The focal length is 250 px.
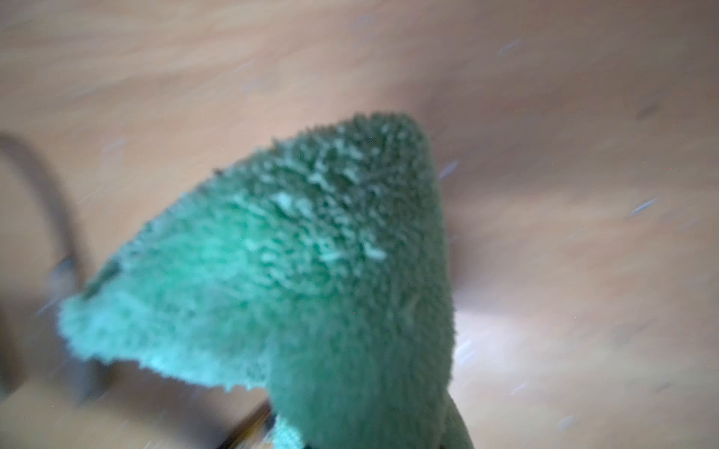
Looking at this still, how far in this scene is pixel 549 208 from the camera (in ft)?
0.507

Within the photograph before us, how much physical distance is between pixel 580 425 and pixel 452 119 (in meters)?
0.208

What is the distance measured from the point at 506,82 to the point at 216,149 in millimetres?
215

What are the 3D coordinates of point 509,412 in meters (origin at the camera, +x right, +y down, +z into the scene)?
(0.103, 0.125, 0.177)

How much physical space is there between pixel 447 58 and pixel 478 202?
0.087 m

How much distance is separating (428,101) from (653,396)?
221 mm

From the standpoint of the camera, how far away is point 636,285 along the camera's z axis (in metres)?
0.149

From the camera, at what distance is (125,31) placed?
213 mm

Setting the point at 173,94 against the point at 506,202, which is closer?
the point at 506,202

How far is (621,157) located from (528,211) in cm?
5.4

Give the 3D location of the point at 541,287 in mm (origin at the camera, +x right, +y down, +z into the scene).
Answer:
(114, 39, 161)

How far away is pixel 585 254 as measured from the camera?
0.153 metres

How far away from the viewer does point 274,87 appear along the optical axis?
187 millimetres

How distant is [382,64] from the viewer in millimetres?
167

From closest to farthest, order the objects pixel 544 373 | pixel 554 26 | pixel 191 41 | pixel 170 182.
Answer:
pixel 554 26, pixel 544 373, pixel 191 41, pixel 170 182

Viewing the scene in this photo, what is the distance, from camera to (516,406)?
0.175 m

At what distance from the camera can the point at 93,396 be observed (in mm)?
282

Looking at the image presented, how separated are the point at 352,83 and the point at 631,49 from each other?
0.157 m

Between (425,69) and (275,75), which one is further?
(275,75)

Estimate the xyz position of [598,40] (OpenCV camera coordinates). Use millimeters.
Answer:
(130, -94, 139)

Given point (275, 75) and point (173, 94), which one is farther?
point (173, 94)

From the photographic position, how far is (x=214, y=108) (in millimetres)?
202

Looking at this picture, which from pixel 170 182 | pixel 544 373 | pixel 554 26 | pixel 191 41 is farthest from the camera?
pixel 170 182
